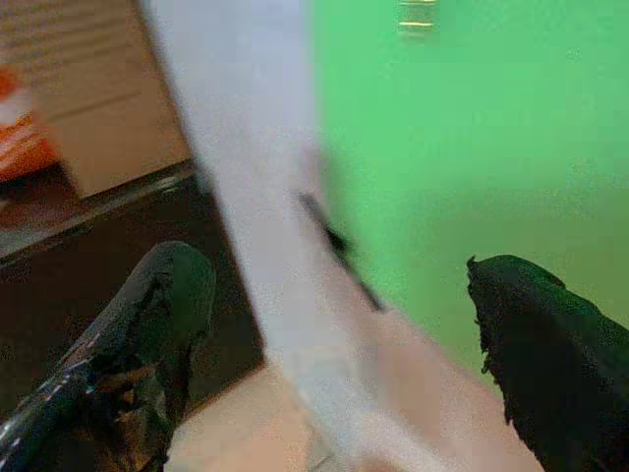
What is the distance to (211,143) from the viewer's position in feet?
1.714

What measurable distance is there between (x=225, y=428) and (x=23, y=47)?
0.716 metres

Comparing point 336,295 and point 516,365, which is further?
point 336,295

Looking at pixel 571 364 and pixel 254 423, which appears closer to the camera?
pixel 571 364

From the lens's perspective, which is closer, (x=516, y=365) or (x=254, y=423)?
(x=516, y=365)

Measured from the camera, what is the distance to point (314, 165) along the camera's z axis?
1.069 feet

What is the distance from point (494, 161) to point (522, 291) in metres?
0.116

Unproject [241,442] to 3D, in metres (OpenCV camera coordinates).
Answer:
(-0.143, 0.417, 0.784)

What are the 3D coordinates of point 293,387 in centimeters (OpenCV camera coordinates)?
(-4.2, 32.3, 82.3)

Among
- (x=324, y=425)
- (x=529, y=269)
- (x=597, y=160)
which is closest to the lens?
(x=529, y=269)

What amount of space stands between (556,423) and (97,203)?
1.958 feet

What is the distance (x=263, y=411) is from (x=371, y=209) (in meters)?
0.666

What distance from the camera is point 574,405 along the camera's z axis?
65 mm

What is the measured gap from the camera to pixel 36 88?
0.485 metres

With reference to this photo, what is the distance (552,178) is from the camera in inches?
6.26

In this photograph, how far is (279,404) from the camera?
0.813 m

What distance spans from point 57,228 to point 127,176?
0.115m

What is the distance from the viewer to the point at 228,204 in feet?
1.927

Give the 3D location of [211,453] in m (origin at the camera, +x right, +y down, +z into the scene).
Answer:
(-0.200, 0.436, 0.780)

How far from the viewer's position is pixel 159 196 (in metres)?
0.572

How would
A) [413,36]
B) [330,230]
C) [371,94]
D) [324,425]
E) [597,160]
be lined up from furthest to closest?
[324,425], [330,230], [371,94], [413,36], [597,160]

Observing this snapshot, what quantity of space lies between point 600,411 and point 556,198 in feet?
0.400

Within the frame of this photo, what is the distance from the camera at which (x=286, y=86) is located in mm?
309
